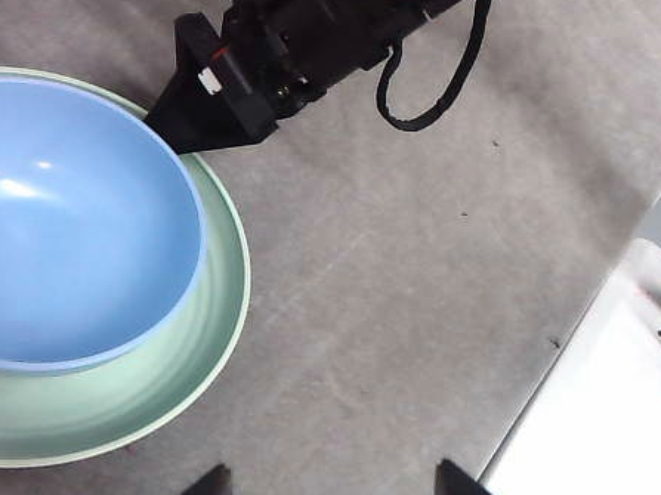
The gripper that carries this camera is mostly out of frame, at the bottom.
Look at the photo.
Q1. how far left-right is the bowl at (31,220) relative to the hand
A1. 0.146 m to the left

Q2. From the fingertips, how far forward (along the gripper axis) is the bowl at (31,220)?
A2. 0.212 m

